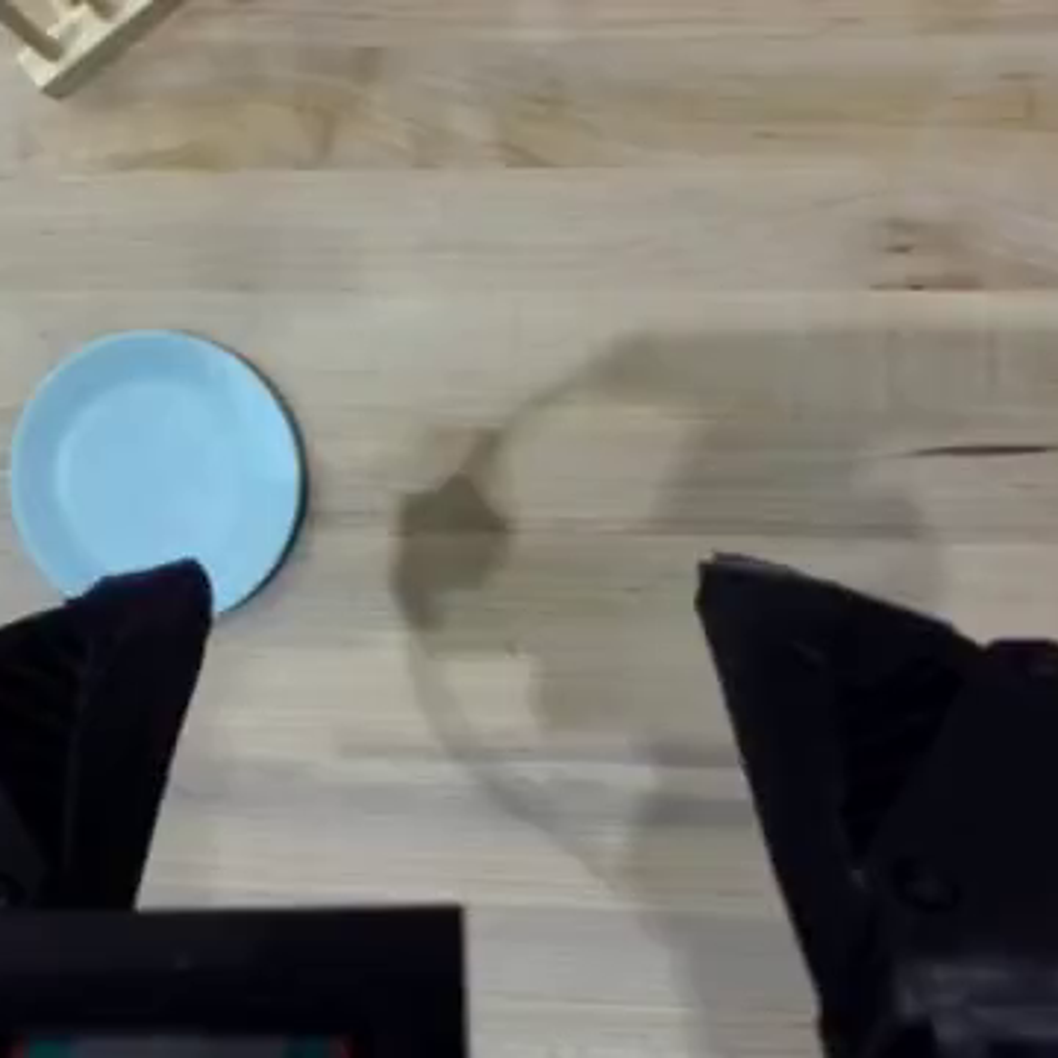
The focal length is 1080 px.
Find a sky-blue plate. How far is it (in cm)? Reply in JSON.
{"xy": [157, 465], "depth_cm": 41.5}
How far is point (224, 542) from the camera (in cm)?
41.4
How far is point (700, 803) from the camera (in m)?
0.41
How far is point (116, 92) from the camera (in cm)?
41.3
